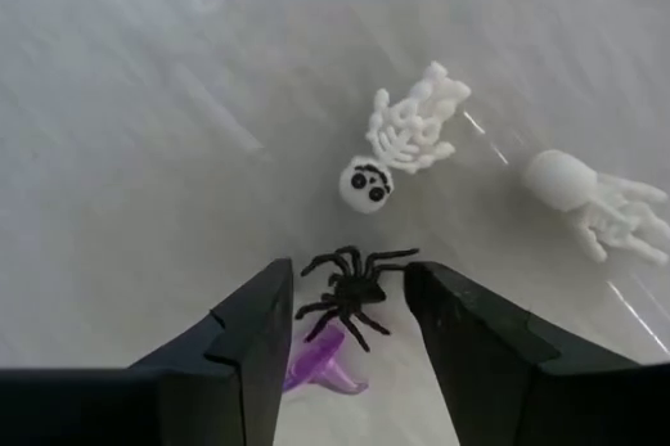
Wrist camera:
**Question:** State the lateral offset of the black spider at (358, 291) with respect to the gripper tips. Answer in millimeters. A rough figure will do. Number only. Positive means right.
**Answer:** -3

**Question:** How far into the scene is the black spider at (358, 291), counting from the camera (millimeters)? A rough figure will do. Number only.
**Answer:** 105

